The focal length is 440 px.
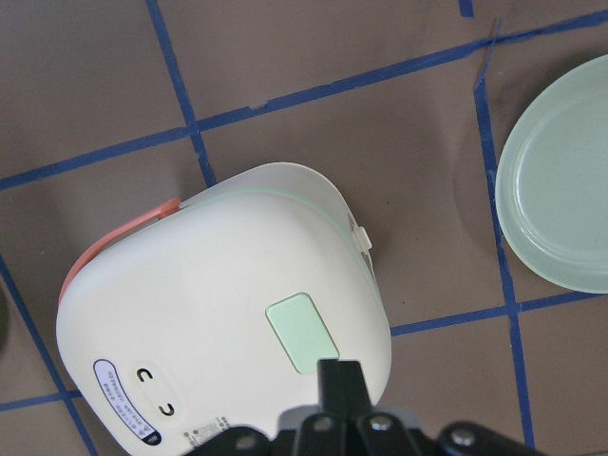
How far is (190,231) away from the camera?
0.232 metres

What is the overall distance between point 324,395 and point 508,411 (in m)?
0.402

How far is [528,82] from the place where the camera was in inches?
14.05

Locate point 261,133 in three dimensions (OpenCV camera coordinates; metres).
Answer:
(-0.042, -0.080, 0.385)

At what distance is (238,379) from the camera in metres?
0.246

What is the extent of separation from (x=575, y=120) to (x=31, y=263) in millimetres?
519

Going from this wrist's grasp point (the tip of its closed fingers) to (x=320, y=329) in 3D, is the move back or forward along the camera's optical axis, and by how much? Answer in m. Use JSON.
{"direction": "forward", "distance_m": 0.073}

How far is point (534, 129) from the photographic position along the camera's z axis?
0.352 metres

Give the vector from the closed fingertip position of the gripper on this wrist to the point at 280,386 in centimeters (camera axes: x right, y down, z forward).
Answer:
(-2.7, 3.0, 8.6)

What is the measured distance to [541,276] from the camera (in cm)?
40.6

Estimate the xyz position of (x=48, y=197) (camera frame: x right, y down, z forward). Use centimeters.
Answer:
(-25.0, -2.7, 41.9)

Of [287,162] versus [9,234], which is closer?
[287,162]

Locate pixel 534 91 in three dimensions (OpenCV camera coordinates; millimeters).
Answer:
(184, -109, 359)

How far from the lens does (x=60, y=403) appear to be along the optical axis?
1.632ft

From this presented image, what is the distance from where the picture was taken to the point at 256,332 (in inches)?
9.27

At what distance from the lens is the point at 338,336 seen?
23.6 centimetres

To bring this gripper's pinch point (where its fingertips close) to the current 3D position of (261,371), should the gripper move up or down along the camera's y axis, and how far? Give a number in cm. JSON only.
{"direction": "down", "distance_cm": 2.1}

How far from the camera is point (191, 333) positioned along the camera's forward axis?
239 mm

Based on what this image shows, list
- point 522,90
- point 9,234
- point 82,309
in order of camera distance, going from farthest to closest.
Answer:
1. point 9,234
2. point 522,90
3. point 82,309

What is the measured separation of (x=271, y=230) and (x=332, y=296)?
4.8 cm

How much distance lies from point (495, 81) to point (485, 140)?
0.157 feet

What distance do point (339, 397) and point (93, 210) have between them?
1.205 feet

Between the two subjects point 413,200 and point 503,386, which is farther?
point 503,386

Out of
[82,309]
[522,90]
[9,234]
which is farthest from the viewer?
[9,234]

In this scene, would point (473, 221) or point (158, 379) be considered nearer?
point (158, 379)

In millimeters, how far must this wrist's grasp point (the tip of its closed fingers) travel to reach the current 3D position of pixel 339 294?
76

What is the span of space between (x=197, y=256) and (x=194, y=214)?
0.025 m
